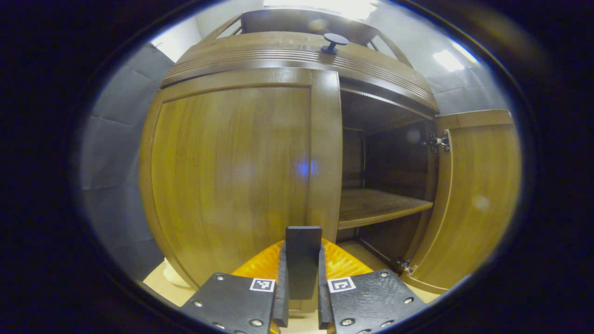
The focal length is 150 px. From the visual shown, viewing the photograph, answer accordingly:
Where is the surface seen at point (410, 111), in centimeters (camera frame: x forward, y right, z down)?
(19.1, 21.0, -12.2)

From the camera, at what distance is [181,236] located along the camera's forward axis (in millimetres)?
142

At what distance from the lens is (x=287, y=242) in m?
0.120

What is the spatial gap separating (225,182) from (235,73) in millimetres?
155

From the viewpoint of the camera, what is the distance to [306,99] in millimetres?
149

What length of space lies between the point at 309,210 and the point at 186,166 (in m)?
0.153

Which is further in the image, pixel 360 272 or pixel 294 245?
pixel 294 245

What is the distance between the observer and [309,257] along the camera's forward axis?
113mm

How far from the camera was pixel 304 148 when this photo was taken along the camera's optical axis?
5.93 inches

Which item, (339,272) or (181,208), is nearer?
(339,272)

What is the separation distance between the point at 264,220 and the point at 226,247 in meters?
0.074

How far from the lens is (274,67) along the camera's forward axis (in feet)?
0.476

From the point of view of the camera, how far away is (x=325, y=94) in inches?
5.81

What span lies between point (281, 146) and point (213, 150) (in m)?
0.076

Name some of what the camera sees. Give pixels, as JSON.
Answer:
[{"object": "dark round knob", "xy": [334, 41]}, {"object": "shelf", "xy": [380, 208]}, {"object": "wooden shoe cabinet", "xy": [297, 55]}]

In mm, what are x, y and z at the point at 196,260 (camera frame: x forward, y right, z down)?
(145, -151, 157)

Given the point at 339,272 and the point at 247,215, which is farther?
the point at 247,215

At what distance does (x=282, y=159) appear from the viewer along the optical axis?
15.1 centimetres
